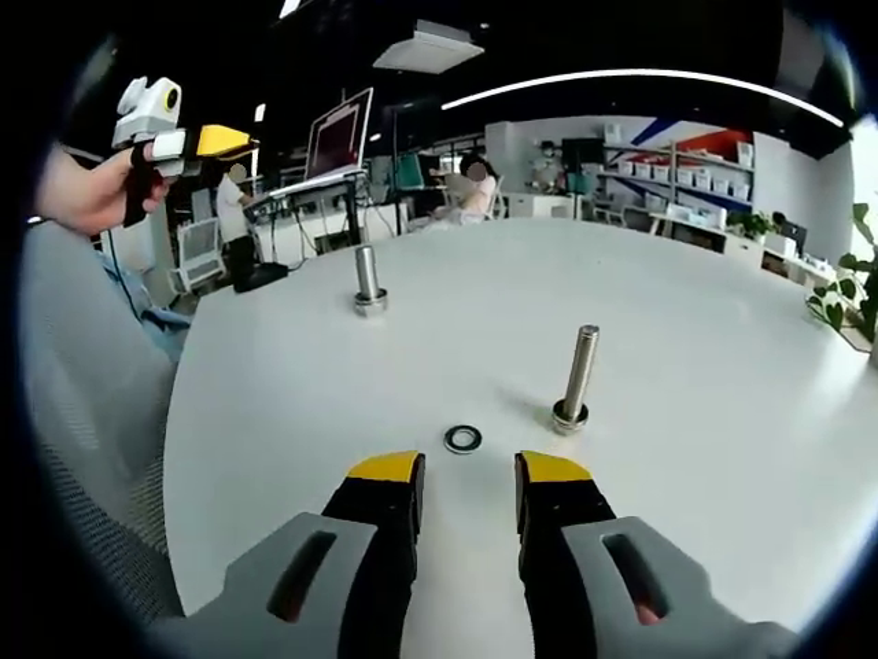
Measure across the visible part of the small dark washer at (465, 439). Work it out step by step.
Physical size: about 1.9 cm
Edges: (443, 439), (482, 439)
Apparent size = 482 - 443 = 39 px
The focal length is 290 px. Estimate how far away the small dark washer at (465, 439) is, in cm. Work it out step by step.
Depth = focal length * physical size / apparent size = 290 * 1.9 / 39 = 14.1 cm
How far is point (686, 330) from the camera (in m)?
0.220
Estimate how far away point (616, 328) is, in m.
0.230
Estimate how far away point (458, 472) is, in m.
0.118
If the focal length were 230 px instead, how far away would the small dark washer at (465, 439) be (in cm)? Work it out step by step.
Depth = focal length * physical size / apparent size = 230 * 1.9 / 39 = 11.2 cm
